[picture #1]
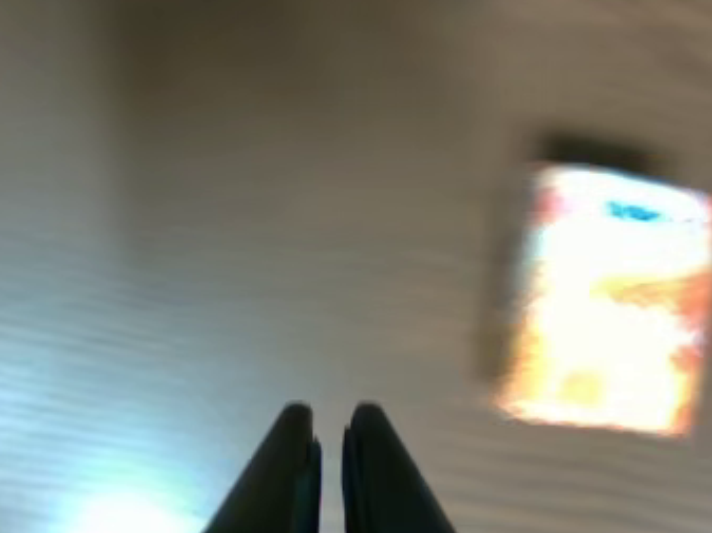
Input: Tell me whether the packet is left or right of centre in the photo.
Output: right
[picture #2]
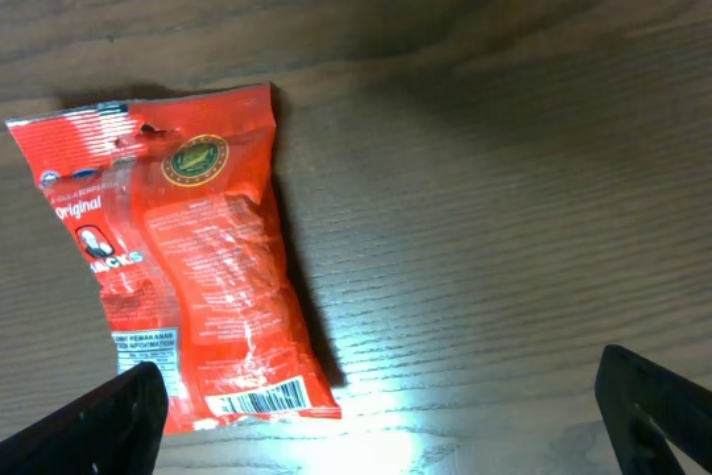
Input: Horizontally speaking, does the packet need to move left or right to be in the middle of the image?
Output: right
